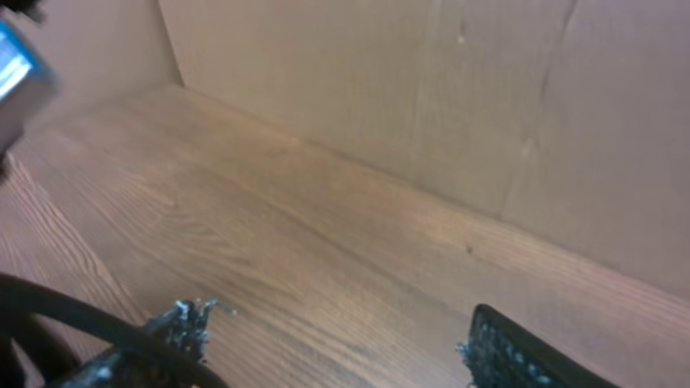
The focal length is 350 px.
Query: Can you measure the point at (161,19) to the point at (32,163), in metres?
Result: 0.435m.
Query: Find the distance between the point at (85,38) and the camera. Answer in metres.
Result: 0.750m.
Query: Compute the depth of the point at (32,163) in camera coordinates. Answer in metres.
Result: 0.657m.
